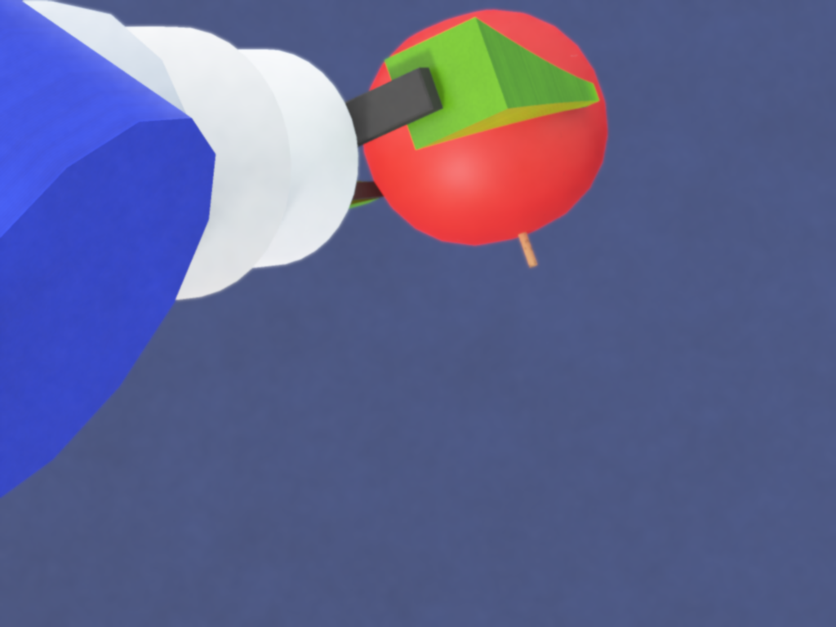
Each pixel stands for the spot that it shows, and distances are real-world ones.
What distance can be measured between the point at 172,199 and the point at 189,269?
73 millimetres

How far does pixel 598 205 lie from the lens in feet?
6.782

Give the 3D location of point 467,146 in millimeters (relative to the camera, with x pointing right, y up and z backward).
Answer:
(14, 47, -909)

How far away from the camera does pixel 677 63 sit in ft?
6.941

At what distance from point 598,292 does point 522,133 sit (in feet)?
3.715

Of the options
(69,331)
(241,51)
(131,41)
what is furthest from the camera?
(241,51)

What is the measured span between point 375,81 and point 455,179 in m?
0.044

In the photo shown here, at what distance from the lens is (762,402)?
2001 millimetres

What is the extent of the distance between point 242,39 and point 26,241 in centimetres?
149.4

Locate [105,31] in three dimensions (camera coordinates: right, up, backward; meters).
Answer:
(-0.072, 0.065, -0.738)

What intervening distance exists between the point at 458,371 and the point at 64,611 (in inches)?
11.39

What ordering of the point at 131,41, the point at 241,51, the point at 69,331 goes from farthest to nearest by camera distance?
the point at 241,51 > the point at 131,41 > the point at 69,331

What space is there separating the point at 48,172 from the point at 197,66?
0.132 m

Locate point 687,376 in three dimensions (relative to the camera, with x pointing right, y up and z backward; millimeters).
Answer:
(170, -40, -2010)

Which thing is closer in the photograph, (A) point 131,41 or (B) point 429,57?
(A) point 131,41

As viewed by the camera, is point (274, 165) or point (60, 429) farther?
point (274, 165)

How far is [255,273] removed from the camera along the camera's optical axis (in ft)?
6.720

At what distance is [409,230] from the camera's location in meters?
2.061

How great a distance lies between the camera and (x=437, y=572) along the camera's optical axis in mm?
1951

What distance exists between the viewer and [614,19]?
213.2 centimetres

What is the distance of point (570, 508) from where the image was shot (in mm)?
1970

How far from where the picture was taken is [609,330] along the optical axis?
2026mm
